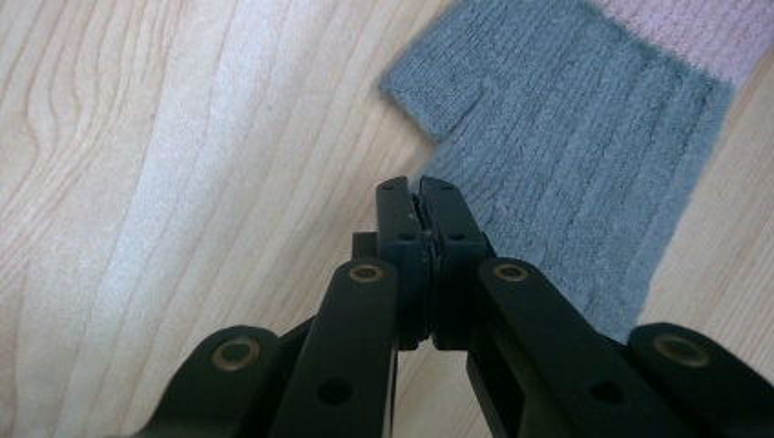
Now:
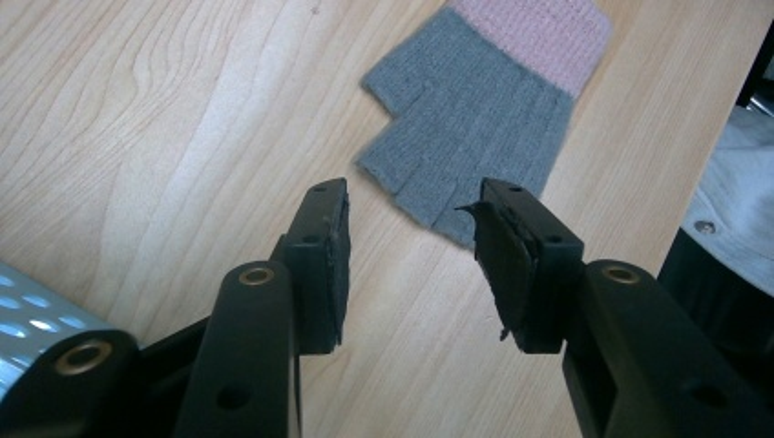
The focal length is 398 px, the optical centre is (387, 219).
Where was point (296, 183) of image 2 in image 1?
[285, 274]
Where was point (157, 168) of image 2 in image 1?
[83, 267]
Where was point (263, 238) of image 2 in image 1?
hidden
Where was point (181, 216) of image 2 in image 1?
[124, 335]
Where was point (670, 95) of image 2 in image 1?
out of view
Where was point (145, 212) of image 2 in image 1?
[72, 334]
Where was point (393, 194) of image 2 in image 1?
hidden
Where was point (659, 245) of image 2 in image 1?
out of view
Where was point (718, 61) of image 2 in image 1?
out of view
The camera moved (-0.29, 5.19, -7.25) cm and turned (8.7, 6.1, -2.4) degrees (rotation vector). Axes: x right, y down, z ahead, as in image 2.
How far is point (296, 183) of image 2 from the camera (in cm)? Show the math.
In image 1: (285, 274)
Lens distortion: small
Without the rotation = (285, 274) rotated by (-8.7, -6.1, 2.4) degrees = (230, 335)
Disparity in y = 335 − 183 = 152 px
Pixels from centre = 335 − 219 = 116 px
Depth = (focal length × move down − pixels from centre × move ahead) ÷ disparity = (398 × 5.19 − 116 × (-7.25)) ÷ 152 = (2065.62 − (-841)) ÷ 152 = 2906.62 ÷ 152 = 19.1 cm
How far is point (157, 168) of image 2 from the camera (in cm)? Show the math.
In image 1: (83, 267)
Lens distortion: small
Without the rotation = (83, 267) rotated by (-8.7, -6.1, 2.4) degrees = (-5, 322)
Disparity in x = -5 − 157 = -162 px
Pixels from centre = -5 − 387 = -392 px
Depth = (focal length × move right − pixels from centre × move ahead) ÷ disparity = (398 × (-0.29) − (-392) × (-7.25)) ÷ (-162) = (-115.42 − 2842) ÷ (-162) = -2957.42 ÷ (-162) = 18.3 cm
